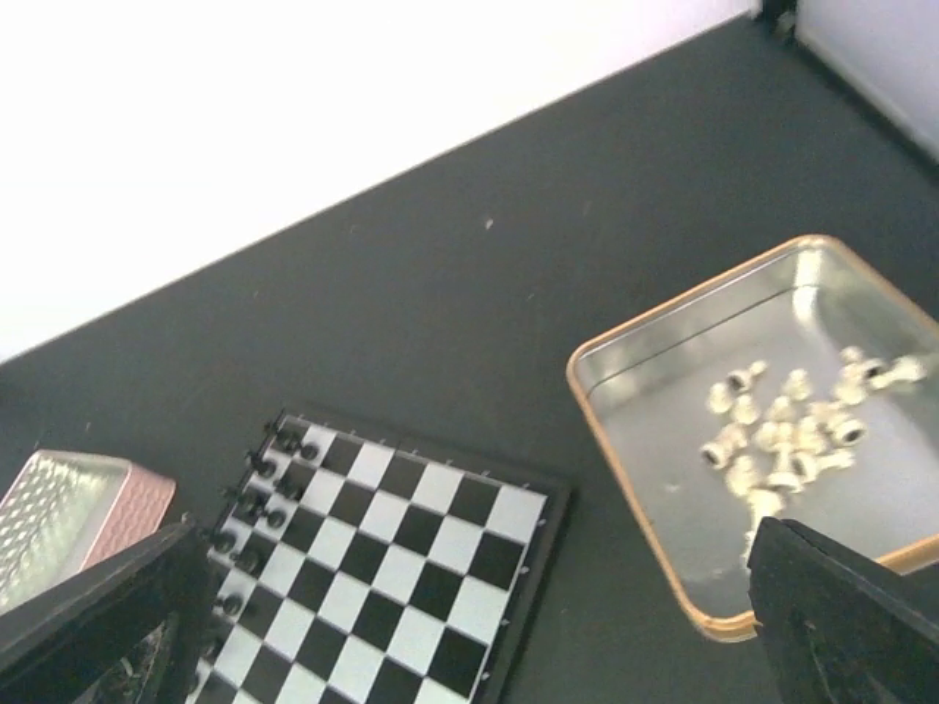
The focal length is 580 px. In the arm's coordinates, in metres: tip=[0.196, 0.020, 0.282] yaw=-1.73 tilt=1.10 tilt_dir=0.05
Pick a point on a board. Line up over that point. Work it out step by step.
Board: pixel (379, 558)
Spot straight below the gripper: (668, 690)
Offset right in the picture ≈ -0.179 m
Offset up in the picture ≈ 0.084 m
Picture right, in the arm's axes = (cos(yaw), sin(yaw)) = (cos(-1.73), sin(-1.73)) = (-0.159, -0.987)
Picture up, in the arm's axes = (-sin(yaw), cos(yaw)) = (0.987, -0.159)
Move = offset right · picture right + offset up · picture up = -0.179 · (-0.159, -0.987) + 0.084 · (0.987, -0.159) = (0.111, 0.163) m
New position = tip + move = (0.196, 0.020) + (0.111, 0.163) = (0.307, 0.183) m
Distance to move = √(0.111² + 0.163²) = 0.197 m
Lined up before the move (within 0.02 m)? 0.197 ≥ 0.02, so no
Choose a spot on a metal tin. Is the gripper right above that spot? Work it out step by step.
Metal tin: pixel (803, 301)
Spot straight below the gripper: (668, 690)
Offset right in the picture ≈ 0.129 m
Offset up in the picture ≈ 0.222 m
Picture right, in the arm's axes = (cos(yaw), sin(yaw)) = (cos(-1.73), sin(-1.73)) = (-0.159, -0.987)
Picture up, in the arm's axes = (-sin(yaw), cos(yaw)) = (0.987, -0.159)
Move = offset right · picture right + offset up · picture up = 0.129 · (-0.159, -0.987) + 0.222 · (0.987, -0.159) = (0.199, -0.163) m
New position = tip + move = (0.196, 0.020) + (0.199, -0.163) = (0.395, -0.143) m
Distance to move = √(0.199² + (-0.163)²) = 0.257 m
Lined up (within 0.02 m)? 0.257 ≥ 0.02, so no
